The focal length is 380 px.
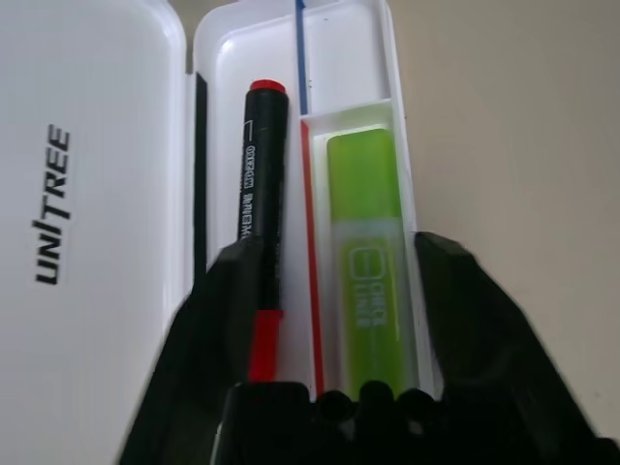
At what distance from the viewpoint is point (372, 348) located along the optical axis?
12.9 centimetres

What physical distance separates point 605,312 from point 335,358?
0.095 m

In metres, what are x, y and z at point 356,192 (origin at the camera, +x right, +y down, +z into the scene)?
(0.017, -0.016, 0.140)

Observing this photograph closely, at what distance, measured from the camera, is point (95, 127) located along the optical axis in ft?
0.459

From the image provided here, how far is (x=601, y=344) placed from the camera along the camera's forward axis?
13.0 cm

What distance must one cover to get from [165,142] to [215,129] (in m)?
0.025

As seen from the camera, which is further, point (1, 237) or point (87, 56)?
point (87, 56)

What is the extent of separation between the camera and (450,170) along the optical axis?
0.505 ft

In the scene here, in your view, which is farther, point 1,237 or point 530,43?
point 530,43

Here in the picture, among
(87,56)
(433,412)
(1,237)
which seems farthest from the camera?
(87,56)

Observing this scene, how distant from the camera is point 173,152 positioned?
0.554 feet

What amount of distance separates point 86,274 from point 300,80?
11.9 centimetres

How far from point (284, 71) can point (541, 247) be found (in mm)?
131

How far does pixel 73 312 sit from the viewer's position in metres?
0.124

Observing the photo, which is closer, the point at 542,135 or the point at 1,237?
the point at 1,237

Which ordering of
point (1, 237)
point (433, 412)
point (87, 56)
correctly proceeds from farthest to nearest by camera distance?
point (87, 56) → point (1, 237) → point (433, 412)

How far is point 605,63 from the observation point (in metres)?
0.146

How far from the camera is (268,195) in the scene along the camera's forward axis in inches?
5.80

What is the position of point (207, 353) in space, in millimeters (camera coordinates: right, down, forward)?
(-21, 24, 79)

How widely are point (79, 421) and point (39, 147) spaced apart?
8.9 centimetres

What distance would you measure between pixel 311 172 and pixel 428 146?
0.050m

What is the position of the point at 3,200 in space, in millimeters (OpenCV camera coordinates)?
(-91, -11, 113)

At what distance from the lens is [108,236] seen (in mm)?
137
